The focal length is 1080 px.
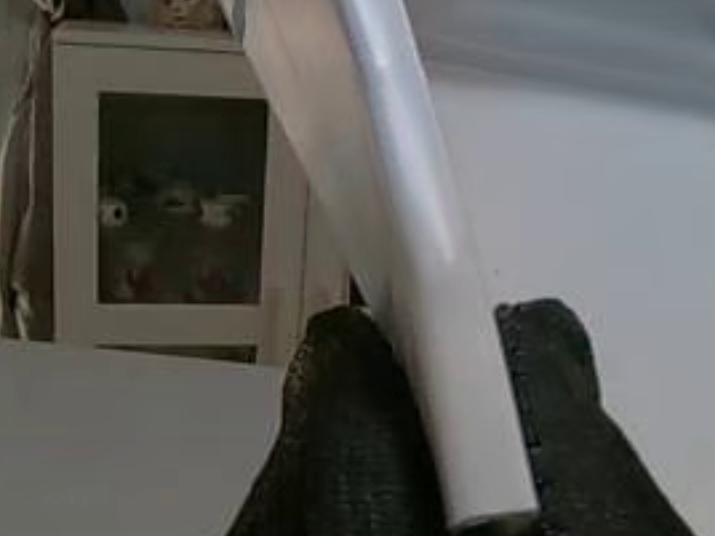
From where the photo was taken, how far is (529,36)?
0.166 m

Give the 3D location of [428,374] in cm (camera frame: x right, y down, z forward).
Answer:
(0.5, 0.7, 7.3)

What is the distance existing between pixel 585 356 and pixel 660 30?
111 mm

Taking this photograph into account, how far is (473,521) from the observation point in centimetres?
6.6

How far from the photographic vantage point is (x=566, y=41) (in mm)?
169

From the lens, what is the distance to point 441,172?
8.1cm

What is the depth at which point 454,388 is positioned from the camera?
0.233ft

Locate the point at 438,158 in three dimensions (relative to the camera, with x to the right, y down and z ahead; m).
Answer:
(0.006, -0.008, 0.082)

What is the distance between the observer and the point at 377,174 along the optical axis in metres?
0.084

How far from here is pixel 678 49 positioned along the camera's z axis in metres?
0.179

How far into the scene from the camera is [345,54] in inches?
3.53

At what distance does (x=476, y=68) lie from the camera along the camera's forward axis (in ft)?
0.534

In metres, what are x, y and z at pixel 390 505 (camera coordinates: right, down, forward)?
(0.002, 0.014, 0.065)
